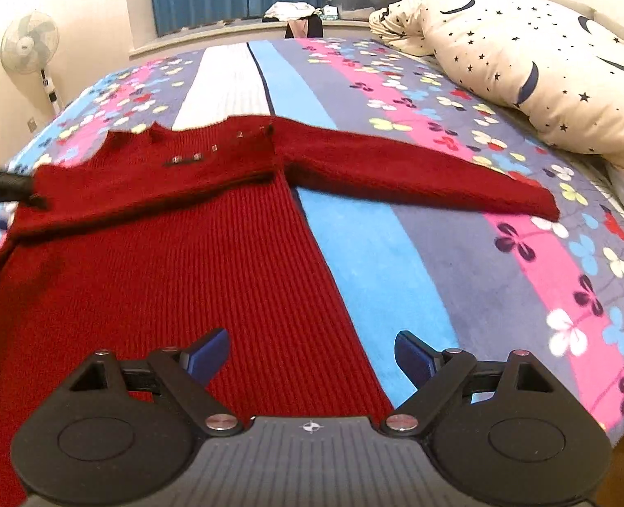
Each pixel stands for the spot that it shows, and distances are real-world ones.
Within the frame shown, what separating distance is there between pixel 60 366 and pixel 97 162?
0.361 meters

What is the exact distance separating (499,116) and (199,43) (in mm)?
1838

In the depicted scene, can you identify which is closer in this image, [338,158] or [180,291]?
[180,291]

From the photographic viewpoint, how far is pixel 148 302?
0.243m

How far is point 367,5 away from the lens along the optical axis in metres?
1.590

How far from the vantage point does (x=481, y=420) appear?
52mm

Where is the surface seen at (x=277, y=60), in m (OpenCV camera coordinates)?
(-0.121, -0.675, 0.914)

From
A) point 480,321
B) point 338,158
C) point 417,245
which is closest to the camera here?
point 480,321

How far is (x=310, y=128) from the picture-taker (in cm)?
44.0

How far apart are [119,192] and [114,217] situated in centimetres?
5.0

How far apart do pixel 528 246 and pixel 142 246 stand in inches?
17.74

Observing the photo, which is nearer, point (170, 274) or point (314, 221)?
point (170, 274)

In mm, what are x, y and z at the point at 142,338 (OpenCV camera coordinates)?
(-140, 69, 219)

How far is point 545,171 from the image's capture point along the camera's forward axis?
0.459m

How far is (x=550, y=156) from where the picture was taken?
20.03 inches

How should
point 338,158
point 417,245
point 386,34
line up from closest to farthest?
point 417,245 → point 338,158 → point 386,34

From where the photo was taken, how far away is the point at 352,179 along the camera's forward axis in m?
0.348

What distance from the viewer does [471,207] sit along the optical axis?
352mm

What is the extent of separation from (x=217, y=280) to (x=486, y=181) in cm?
36.9

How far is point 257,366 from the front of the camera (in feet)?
0.674

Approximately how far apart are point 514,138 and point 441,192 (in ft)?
1.359

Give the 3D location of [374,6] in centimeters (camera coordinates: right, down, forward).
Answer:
(43.4, -172.9, 159.4)
